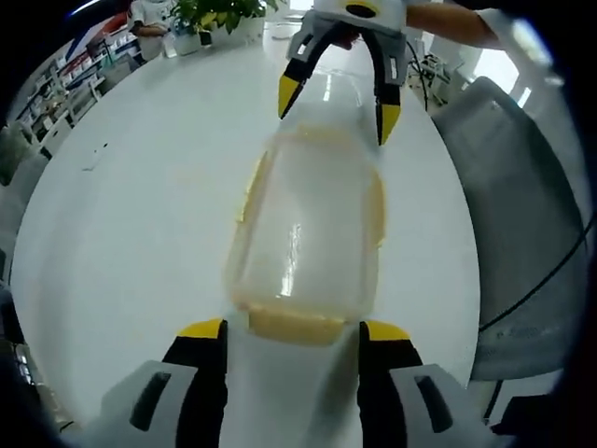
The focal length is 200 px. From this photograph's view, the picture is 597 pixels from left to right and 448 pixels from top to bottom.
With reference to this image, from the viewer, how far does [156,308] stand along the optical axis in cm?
12.2

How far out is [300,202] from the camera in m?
0.163

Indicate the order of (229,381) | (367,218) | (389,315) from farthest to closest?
(367,218), (389,315), (229,381)

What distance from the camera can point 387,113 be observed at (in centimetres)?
15.9

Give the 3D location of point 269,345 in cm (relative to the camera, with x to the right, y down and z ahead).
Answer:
(-1.9, 7.9, 11.9)

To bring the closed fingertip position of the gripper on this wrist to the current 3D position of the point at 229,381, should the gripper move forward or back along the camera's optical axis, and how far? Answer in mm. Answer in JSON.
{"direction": "back", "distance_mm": 19}

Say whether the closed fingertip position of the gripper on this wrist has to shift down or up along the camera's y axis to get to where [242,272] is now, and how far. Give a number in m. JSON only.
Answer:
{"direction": "up", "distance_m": 0.020}

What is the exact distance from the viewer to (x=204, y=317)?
0.124m

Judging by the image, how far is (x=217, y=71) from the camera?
1.009 ft

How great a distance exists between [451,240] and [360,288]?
0.121 metres

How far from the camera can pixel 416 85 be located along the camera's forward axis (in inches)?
72.06

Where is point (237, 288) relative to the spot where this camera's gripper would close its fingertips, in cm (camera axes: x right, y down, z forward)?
(-4.0, -0.8, 1.0)

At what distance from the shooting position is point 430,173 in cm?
19.7

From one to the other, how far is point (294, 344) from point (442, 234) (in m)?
0.174

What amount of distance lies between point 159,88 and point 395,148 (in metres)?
0.533

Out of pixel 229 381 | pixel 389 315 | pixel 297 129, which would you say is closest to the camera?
pixel 229 381

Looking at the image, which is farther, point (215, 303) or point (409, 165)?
point (409, 165)

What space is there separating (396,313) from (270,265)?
10.6 cm

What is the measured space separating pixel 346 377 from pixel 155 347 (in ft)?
0.494

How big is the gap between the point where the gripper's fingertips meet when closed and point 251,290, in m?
0.032

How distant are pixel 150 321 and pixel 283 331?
0.365 ft

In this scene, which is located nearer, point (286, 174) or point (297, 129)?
point (286, 174)

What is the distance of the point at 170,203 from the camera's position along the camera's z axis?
16.1 cm

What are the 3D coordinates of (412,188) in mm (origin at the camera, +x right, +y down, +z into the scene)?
(125, -46, 183)

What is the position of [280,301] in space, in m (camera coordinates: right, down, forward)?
(-0.011, 0.049, 0.130)

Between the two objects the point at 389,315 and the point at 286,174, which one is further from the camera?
the point at 286,174

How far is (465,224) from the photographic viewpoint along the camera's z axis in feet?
0.559
